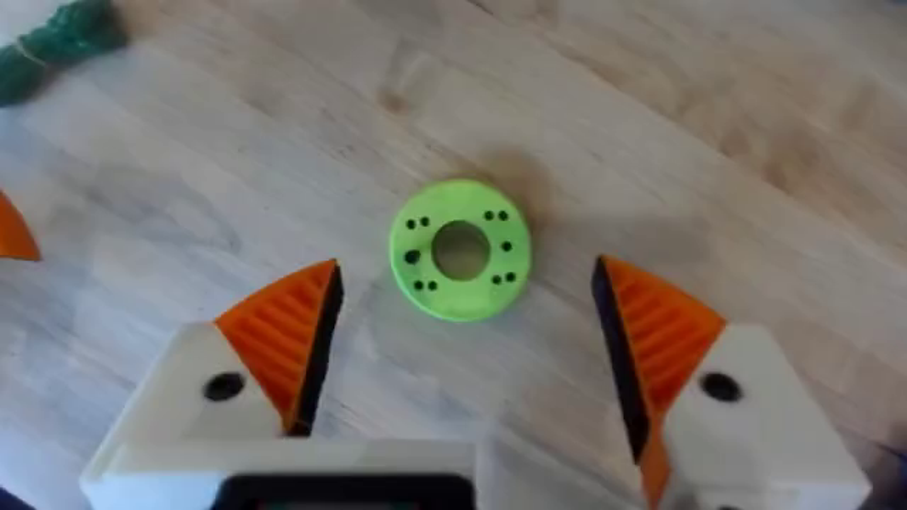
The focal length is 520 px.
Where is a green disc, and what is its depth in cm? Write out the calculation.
Location: (458, 207)
Edge pixels: (390, 250), (530, 250)
Size in the image = 530 - 390 = 140 px
Physical size: about 8.6 cm
Distance from the camera = focal length * physical size / size in the image = 520 * 8.6 / 140 = 31.9 cm
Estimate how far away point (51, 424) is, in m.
0.351
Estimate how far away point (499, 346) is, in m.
0.339
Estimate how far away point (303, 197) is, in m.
0.340
